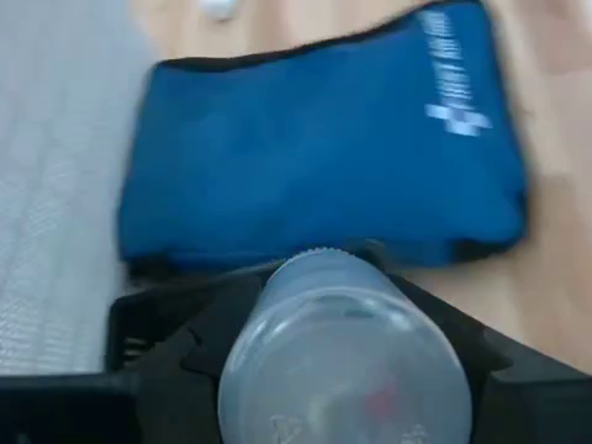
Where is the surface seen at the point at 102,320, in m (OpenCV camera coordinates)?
(-0.108, 0.055, 0.219)

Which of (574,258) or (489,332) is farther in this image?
(574,258)

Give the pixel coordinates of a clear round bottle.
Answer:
[342, 358]

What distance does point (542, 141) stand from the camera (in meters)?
0.259

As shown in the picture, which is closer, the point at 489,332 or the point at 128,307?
the point at 489,332

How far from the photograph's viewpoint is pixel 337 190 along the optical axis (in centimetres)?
20.4

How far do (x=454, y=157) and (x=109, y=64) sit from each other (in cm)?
21.4

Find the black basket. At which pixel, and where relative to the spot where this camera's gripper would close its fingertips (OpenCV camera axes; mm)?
(138, 327), offset (-100, 41, 121)

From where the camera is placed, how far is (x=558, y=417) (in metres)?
0.048

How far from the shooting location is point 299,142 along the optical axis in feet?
0.734

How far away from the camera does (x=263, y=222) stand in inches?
8.23

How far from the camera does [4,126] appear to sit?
0.169 m

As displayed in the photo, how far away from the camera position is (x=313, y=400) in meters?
0.069

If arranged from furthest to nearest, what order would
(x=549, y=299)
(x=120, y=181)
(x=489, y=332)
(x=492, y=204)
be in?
(x=120, y=181)
(x=549, y=299)
(x=492, y=204)
(x=489, y=332)

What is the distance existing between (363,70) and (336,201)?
0.090 metres

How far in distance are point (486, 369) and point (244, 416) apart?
0.133ft

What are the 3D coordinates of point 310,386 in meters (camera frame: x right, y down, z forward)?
(0.002, 0.029, 0.069)

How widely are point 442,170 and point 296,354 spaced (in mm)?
153

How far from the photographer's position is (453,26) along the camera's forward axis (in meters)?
0.236
